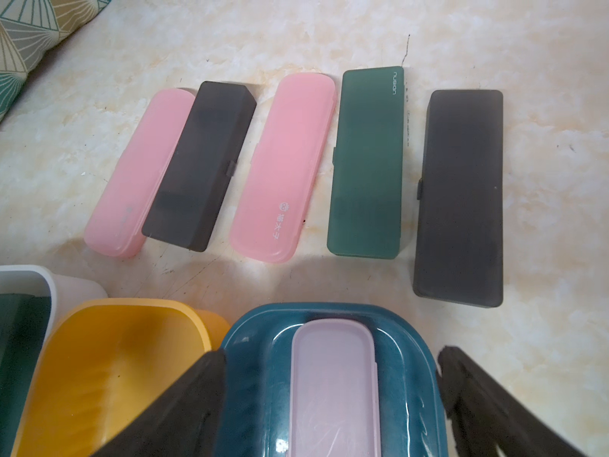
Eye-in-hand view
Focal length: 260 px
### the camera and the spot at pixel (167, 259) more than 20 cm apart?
Yes

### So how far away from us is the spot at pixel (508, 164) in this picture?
~24.8 cm

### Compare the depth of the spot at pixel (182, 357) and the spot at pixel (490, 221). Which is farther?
The spot at pixel (182, 357)

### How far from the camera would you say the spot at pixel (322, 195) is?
~29.6 cm

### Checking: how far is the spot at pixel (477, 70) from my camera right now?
~28.3 cm

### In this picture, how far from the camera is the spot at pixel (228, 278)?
~30.1 cm

